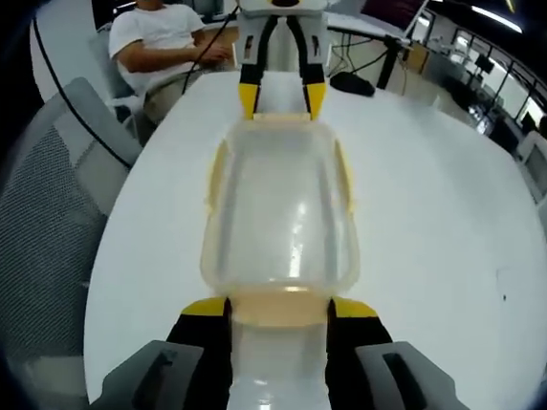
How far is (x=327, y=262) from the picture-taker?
6.30 inches

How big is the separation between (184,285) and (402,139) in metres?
0.371

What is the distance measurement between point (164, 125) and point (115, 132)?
3.57 inches

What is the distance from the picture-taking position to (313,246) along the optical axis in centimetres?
16.6

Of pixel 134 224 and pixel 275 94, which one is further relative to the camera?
pixel 275 94

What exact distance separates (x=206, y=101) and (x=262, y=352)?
0.378 metres

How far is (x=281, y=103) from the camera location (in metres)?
0.312

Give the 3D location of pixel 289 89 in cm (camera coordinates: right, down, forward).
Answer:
(3.0, -22.3, 34.5)

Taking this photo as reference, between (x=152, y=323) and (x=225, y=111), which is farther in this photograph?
(x=225, y=111)

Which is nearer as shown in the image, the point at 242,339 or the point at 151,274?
the point at 242,339

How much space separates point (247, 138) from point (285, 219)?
100 millimetres

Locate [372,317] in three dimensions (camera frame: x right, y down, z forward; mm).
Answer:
(47, 53, 77)

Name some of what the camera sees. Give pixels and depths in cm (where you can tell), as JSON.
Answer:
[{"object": "laptop", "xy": [404, 2]}, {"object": "end latch", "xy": [278, 308], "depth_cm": 11.0}, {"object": "seated person", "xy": [168, 35]}]

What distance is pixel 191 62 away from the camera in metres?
0.597

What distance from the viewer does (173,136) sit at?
0.270 metres

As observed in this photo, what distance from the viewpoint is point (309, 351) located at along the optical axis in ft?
0.438

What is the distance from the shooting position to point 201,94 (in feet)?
1.118

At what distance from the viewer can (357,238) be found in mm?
186
